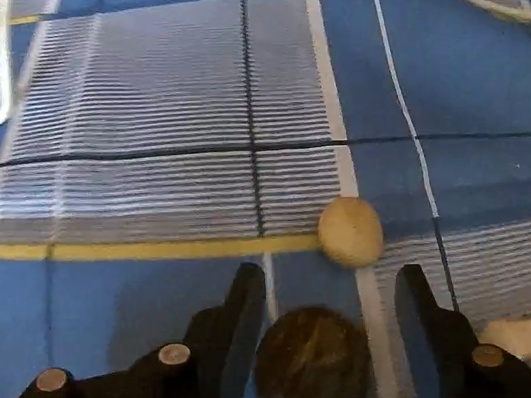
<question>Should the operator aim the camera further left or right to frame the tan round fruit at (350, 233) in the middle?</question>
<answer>right</answer>
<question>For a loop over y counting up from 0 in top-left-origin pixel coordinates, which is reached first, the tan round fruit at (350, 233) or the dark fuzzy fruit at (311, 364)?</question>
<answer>the tan round fruit</answer>
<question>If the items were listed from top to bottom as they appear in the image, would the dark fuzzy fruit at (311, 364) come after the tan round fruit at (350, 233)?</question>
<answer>yes</answer>
